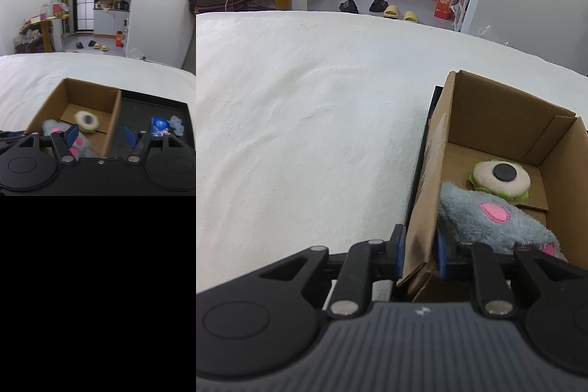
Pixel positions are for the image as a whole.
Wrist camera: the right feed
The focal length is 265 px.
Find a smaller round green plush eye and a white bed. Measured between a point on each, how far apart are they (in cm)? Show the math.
Smaller round green plush eye: at (499, 177), depth ~ 24.5 cm
White bed: at (284, 115), depth ~ 31.0 cm
Gap in the image plane ~ 26.8 cm
Depth gap = 31.0 - 24.5 = 6.5 cm
Distance = sqrt(gap in the image plane**2 + depth gap**2) = sqrt(26.8**2 + 6.5**2) = 27.6 cm
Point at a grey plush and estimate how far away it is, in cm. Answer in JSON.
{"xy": [496, 222], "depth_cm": 16.6}
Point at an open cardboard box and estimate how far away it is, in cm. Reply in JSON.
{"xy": [499, 109], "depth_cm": 26.4}
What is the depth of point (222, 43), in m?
0.418
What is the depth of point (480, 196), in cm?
18.7
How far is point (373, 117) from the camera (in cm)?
33.5
